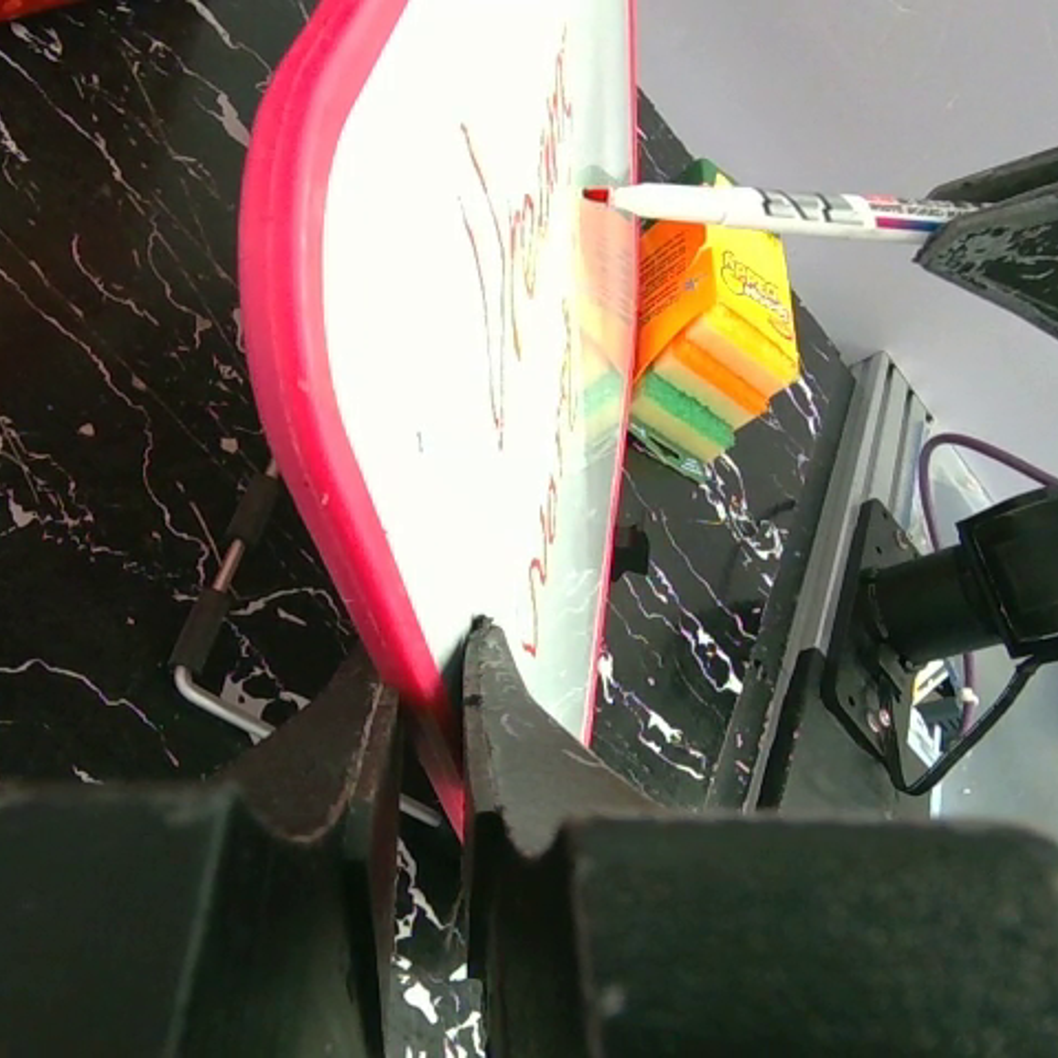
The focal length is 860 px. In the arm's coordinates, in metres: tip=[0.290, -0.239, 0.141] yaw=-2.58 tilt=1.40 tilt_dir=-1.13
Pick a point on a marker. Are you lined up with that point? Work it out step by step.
Marker: pixel (882, 219)
Where the gripper would land if it went straight down: (426, 648)
Error right in the picture ~ 0.090 m
Error up in the picture ~ 0.113 m
Picture right, in the arm's axes = (cos(yaw), sin(yaw)) = (cos(-2.58), sin(-2.58)) = (-0.846, -0.533)
Picture up, in the arm's axes = (-sin(yaw), cos(yaw)) = (0.533, -0.846)
Move = error right * picture right + error up * picture up = 0.090 * (-0.846, -0.533) + 0.113 * (0.533, -0.846) = (-0.016, -0.144) m
Target = tip + move = (0.290, -0.239) + (-0.016, -0.144) = (0.274, -0.383) m
Distance to move = sqrt((-0.016)**2 + (-0.144)**2) = 0.145 m
Lined up (within 0.02 m)? 0.145 >= 0.02, so no
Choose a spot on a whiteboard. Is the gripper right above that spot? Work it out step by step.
Whiteboard: pixel (437, 292)
Where the gripper would land if it went straight down: (426, 648)
Error right in the picture ~ -0.029 m
Error up in the picture ~ 0.033 m
Picture right, in the arm's axes = (cos(yaw), sin(yaw)) = (cos(-2.58), sin(-2.58)) = (-0.846, -0.533)
Picture up, in the arm's axes = (-sin(yaw), cos(yaw)) = (0.533, -0.846)
Move = error right * picture right + error up * picture up = -0.029 * (-0.846, -0.533) + 0.033 * (0.533, -0.846) = (0.042, -0.012) m
Target = tip + move = (0.290, -0.239) + (0.042, -0.012) = (0.332, -0.251) m
Distance to move = sqrt(0.042**2 + (-0.012)**2) = 0.044 m
Lined up (within 0.02 m)? 0.044 >= 0.02, so no
